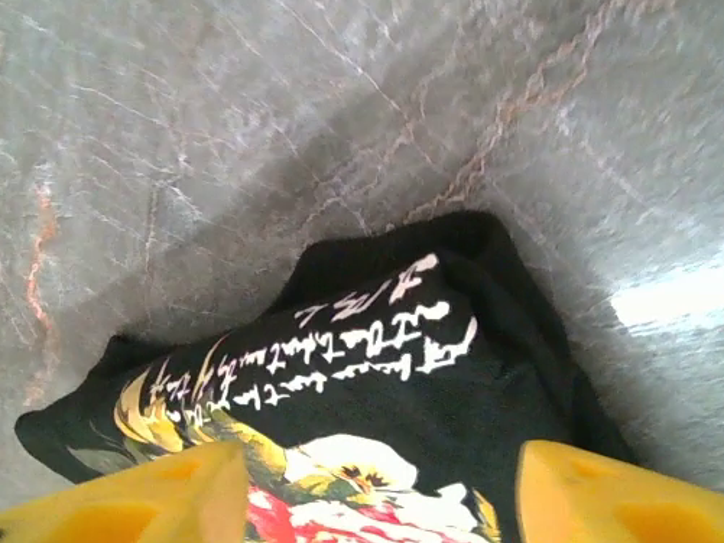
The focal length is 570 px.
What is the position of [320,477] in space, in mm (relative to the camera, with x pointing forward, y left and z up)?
(170, 12, -61)

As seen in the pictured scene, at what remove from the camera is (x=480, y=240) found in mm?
138

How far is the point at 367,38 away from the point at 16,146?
0.461 feet

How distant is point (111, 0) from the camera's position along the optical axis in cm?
14.7

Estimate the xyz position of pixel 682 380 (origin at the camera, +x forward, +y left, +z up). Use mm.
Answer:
(146, -85, -29)

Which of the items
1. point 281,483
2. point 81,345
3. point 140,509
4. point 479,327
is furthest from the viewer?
point 81,345

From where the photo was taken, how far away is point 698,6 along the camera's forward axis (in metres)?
0.098

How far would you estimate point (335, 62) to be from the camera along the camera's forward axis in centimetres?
13.3

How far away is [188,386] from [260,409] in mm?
30

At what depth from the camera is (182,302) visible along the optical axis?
212 millimetres

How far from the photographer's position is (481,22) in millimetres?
115

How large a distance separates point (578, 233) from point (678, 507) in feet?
0.249

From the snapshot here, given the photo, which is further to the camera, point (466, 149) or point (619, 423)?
point (619, 423)

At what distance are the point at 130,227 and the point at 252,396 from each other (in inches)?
3.24

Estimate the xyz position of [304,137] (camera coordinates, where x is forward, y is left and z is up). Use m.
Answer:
(0.148, 0.015, 0.035)

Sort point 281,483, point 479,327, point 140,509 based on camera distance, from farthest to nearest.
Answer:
point 281,483, point 479,327, point 140,509

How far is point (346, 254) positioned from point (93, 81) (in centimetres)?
9.1

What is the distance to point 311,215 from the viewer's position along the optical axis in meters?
0.163

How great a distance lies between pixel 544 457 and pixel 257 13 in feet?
0.376

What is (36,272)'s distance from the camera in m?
0.240

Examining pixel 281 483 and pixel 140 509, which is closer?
pixel 140 509

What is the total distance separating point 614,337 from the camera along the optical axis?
0.480 feet

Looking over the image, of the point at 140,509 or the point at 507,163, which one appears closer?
the point at 140,509
